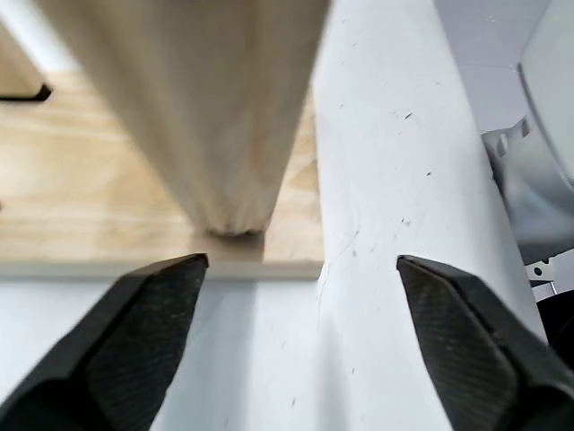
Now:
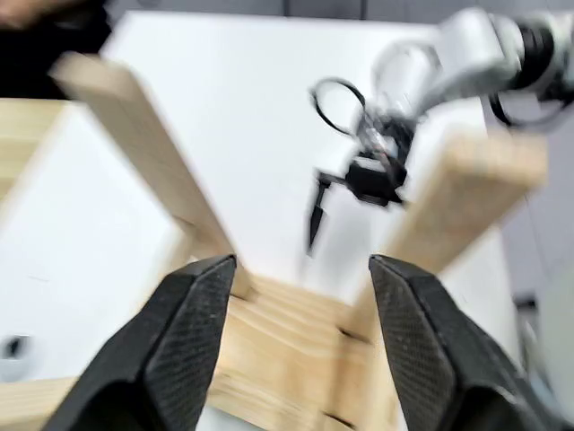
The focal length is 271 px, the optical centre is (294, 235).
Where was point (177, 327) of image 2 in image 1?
on the gripper
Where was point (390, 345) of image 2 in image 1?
on the gripper
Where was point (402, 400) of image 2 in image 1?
on the gripper
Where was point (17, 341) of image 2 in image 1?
out of view
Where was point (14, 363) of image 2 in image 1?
out of view
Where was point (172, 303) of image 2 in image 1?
on the gripper
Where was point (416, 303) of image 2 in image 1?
on the gripper
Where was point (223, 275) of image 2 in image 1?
on the gripper
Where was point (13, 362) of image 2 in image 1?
out of view
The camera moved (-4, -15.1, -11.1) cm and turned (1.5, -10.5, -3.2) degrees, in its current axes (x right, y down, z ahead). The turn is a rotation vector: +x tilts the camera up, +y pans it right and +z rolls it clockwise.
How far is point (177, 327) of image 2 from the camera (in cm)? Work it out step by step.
Same point in image 1: it moves with the camera, so can't triangulate
Estimated depth: about 6.0 cm
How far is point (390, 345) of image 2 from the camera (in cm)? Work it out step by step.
Same point in image 1: it moves with the camera, so can't triangulate
Estimated depth: about 8.2 cm
